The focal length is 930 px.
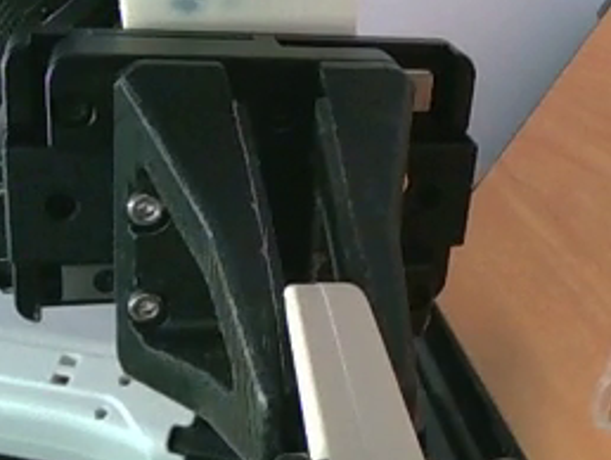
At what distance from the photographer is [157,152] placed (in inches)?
6.34

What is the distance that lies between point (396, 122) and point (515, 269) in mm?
419

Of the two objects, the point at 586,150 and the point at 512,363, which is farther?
the point at 586,150

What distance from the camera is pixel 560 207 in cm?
56.2

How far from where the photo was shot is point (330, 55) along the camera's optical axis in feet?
0.612

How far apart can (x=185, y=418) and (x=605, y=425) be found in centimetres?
19.3

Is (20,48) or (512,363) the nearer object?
(20,48)

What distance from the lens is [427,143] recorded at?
0.215 m

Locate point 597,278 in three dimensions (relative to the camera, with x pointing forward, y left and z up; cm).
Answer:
(49.2, -15.8, -2.6)

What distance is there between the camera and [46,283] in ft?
0.688

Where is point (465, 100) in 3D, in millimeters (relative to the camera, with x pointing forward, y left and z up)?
(210, -37, 30)

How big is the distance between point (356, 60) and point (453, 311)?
0.445 meters

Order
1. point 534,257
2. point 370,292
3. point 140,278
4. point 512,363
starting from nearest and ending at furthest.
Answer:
1. point 370,292
2. point 140,278
3. point 512,363
4. point 534,257

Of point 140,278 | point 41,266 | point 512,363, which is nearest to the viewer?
point 140,278

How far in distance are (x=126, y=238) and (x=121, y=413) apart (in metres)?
0.271

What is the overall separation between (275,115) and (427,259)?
0.180ft

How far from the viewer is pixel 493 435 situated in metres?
0.504

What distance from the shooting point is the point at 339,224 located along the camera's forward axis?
15.2 centimetres

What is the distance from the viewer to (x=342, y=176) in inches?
6.21

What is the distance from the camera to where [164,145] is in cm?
16.0

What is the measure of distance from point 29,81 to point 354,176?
0.074 m

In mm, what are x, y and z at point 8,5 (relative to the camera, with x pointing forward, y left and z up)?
(248, 78, 59)
